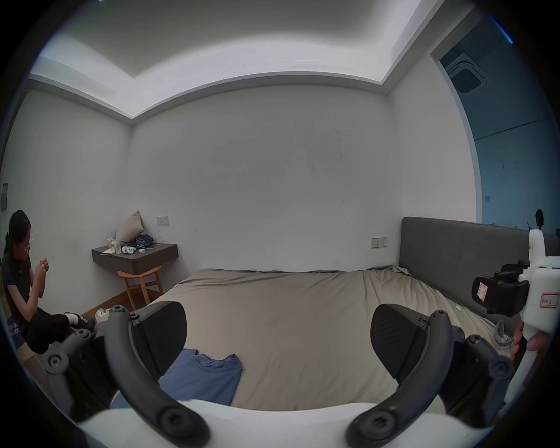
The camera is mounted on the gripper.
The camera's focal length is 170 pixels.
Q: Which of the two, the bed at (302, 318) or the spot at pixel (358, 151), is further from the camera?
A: That would be the spot at pixel (358, 151).
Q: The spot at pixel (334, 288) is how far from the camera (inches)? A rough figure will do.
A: It's 44 inches away.
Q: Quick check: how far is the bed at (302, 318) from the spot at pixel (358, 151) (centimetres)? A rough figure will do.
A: About 143 centimetres apart.
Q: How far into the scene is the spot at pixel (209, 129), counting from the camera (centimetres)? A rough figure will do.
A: 141 centimetres or so.
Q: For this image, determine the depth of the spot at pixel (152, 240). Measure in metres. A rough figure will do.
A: I'd estimate 1.48 metres.
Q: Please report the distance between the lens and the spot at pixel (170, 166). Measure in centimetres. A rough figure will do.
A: Roughly 147 centimetres.
